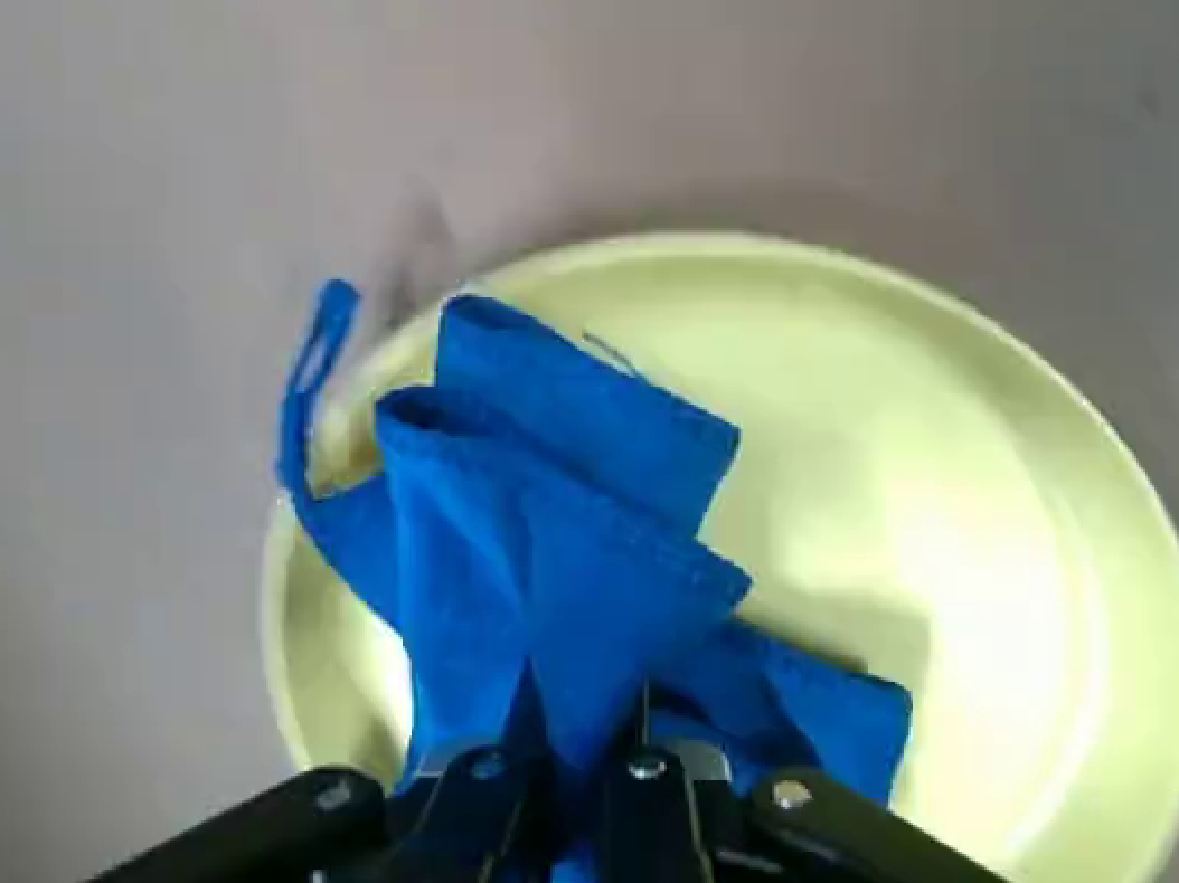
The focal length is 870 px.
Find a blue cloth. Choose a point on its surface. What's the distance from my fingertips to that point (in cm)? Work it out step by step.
Where the fingertips would meet: at (590, 693), depth ~ 15.6 cm
Blue cloth: at (533, 559), depth ~ 13.3 cm
Ahead = object depth - fingertip depth = 13.3 - 15.6 = -2.3 cm
Right of the fingertips ~ -0.8 cm
Down from the fingertips ~ -2.9 cm
Distance = sqrt(ahead**2 + right**2 + down**2) = sqrt((-2.3)**2 + (-0.8)**2 + (-2.9)**2) = 3.8 cm
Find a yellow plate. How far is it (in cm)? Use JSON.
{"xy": [940, 521], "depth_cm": 17.5}
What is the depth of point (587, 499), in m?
0.14
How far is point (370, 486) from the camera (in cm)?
16.8
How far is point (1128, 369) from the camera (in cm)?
16.5
